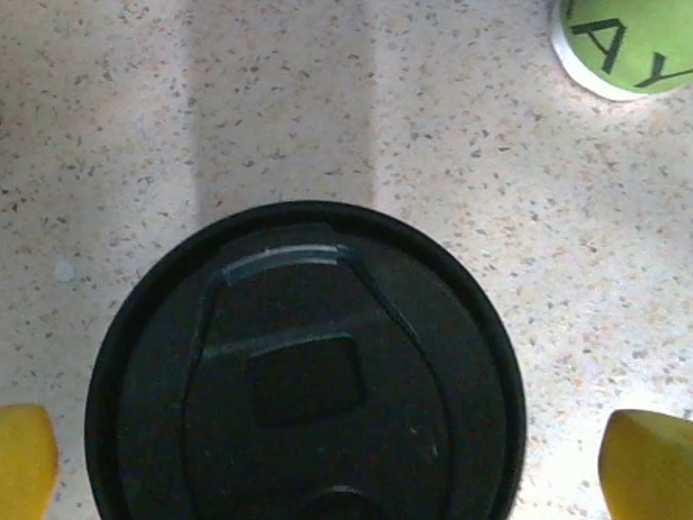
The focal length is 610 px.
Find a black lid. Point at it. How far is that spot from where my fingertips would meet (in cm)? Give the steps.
Where the fingertips would meet: pixel (325, 441), depth ≈ 9.3 cm
Black lid: pixel (305, 420), depth ≈ 11.0 cm
Ahead = object depth - fingertip depth = 11.0 - 9.3 = 1.7 cm
Right of the fingertips ≈ -0.3 cm
Down from the fingertips ≈ 0.3 cm
Distance = √(ahead² + right² + down²) = √(1.7² + (-0.3)² + 0.3²) = 1.8 cm
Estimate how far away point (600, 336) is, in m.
0.237
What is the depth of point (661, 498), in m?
0.078
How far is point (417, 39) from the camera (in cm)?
25.9
